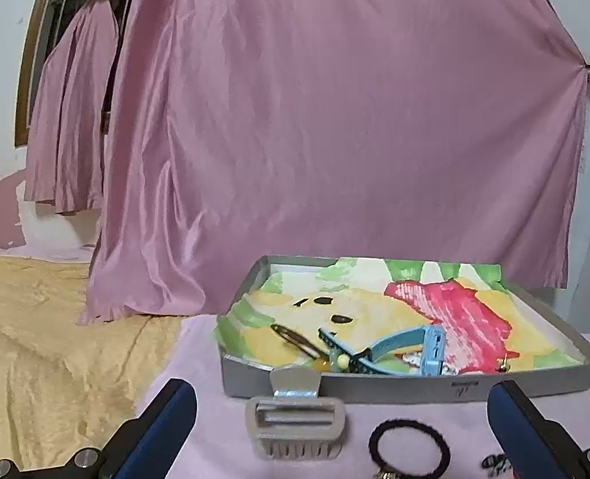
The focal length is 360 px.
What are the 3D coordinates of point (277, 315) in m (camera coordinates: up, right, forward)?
(-0.081, -0.019, 0.372)

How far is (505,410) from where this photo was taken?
3.22 inches

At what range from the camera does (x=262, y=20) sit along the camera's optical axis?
934mm

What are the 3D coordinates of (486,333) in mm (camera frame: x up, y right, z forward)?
(-104, 216, 349)

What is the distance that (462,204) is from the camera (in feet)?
3.397

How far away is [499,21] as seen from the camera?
870 mm

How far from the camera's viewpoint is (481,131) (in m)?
0.982

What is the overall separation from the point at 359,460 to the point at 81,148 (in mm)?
1409

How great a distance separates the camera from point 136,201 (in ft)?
3.117

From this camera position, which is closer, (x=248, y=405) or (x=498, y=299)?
(x=248, y=405)

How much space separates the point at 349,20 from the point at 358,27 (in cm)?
3.6

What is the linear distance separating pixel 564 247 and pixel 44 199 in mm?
2088

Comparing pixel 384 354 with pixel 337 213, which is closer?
pixel 384 354

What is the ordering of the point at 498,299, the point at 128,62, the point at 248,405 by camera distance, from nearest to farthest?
the point at 248,405
the point at 498,299
the point at 128,62

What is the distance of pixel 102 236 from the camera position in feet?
3.225

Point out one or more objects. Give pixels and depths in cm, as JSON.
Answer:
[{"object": "shallow grey cardboard tray", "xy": [463, 388], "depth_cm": 22.8}]

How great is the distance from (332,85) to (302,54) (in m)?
0.135

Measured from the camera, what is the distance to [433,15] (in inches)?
35.63
